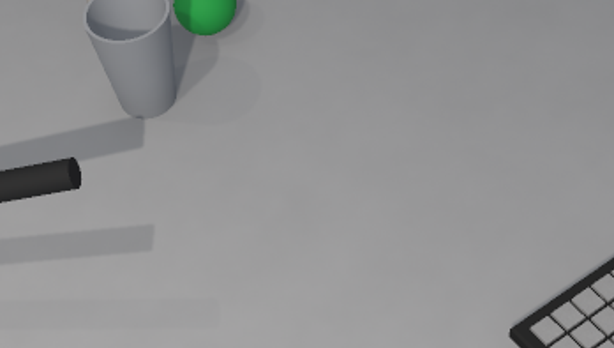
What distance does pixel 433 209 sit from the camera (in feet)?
2.84

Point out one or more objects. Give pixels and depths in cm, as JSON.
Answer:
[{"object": "cup", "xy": [138, 59], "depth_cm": 87.6}, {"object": "ball", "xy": [205, 4], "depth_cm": 95.9}]

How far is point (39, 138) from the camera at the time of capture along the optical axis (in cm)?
93.9

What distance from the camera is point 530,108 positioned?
92.2 cm

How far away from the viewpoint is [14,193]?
0.74m

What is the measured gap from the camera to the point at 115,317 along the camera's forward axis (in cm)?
82.3
